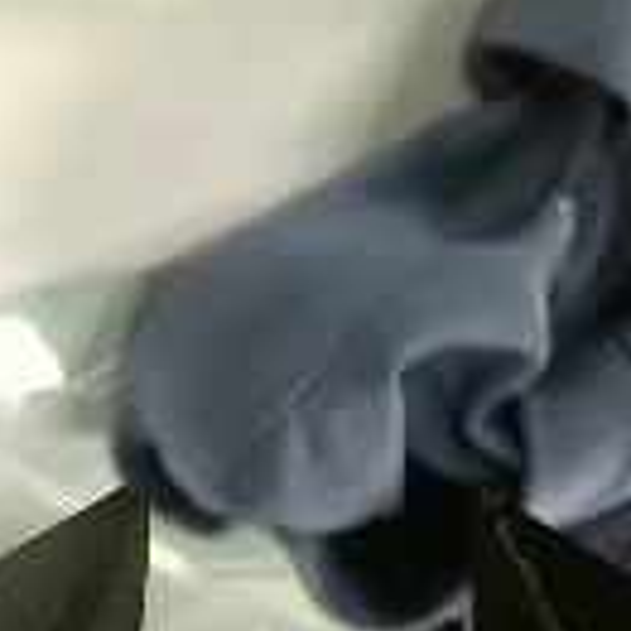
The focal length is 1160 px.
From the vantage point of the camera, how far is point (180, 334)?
193mm

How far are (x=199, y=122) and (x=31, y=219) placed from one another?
0.03 meters

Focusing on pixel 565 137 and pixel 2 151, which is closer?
pixel 2 151

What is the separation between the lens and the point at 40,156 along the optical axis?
164 mm

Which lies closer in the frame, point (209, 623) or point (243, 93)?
point (243, 93)

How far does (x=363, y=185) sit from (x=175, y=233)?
4.3cm

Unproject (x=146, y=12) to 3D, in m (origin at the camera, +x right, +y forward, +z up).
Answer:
(-0.024, 0.165, 0.043)

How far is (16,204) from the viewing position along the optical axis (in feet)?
0.54

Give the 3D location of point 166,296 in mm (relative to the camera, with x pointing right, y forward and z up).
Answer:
(-25, 195, 3)

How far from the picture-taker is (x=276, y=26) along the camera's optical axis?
0.603 ft

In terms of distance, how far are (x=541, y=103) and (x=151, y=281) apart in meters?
0.09

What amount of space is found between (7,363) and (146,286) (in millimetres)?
27

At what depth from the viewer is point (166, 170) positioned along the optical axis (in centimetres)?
18.2

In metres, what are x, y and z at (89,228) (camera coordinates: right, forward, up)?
(-0.034, 0.176, 0.013)

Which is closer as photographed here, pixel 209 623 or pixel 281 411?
pixel 281 411

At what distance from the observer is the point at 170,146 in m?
0.18

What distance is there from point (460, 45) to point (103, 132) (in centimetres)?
8.0

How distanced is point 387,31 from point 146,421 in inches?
3.12

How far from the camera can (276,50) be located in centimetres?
18.6

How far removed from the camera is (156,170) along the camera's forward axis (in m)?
0.18

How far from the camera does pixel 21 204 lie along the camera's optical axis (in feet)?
0.54
